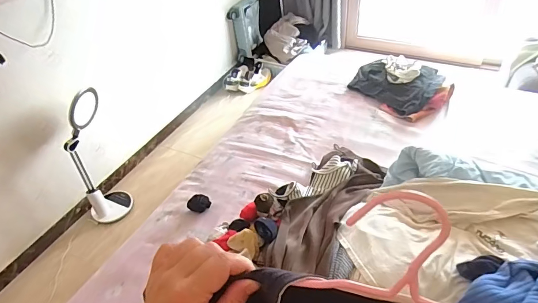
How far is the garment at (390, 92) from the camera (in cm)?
167.8
